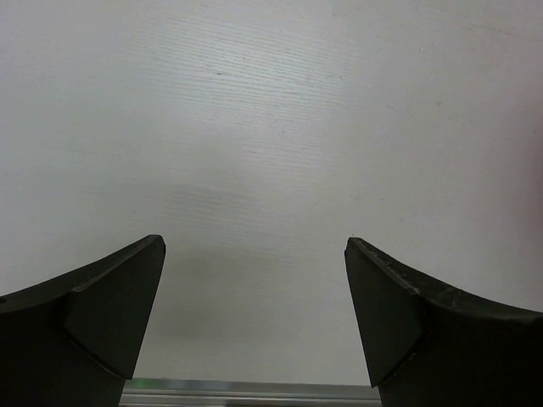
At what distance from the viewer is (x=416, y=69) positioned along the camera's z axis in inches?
12.19

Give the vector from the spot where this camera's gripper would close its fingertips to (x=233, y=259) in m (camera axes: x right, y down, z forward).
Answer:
(-0.024, 0.032, 0.164)

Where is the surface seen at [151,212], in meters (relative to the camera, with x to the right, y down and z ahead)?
(-0.101, 0.005, 0.296)

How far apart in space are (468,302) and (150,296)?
0.370ft

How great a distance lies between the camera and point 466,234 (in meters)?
0.34

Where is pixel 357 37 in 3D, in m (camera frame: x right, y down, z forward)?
(0.083, -0.152, 0.298)

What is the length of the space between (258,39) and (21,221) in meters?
0.26

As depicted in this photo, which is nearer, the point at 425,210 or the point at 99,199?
the point at 99,199

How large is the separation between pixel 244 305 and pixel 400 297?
0.822ft

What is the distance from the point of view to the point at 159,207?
296 millimetres

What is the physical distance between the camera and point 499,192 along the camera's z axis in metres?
0.34

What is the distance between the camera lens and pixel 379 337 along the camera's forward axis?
0.345ft

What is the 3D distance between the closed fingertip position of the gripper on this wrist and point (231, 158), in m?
0.16

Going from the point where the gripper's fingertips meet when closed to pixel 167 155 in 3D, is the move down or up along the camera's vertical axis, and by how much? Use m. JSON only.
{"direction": "up", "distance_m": 0.061}

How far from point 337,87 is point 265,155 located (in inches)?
3.55

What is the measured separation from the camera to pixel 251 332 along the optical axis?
327 mm

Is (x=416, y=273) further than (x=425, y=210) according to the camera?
No

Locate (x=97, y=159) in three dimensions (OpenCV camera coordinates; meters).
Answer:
(-0.143, -0.040, 0.283)

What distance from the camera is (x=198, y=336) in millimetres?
320

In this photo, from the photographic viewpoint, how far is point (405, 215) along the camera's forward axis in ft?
1.09

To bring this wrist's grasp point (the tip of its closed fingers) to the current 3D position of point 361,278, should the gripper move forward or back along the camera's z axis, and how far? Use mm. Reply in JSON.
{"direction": "back", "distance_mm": 24}

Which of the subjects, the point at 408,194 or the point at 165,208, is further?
the point at 408,194

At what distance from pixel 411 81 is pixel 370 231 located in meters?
0.15

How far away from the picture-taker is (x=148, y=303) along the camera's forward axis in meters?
0.13

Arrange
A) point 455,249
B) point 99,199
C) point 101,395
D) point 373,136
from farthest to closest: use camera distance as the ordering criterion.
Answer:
point 455,249 > point 373,136 > point 99,199 > point 101,395

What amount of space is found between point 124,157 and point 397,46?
26.5cm

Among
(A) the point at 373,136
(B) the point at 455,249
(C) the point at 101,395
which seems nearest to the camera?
(C) the point at 101,395
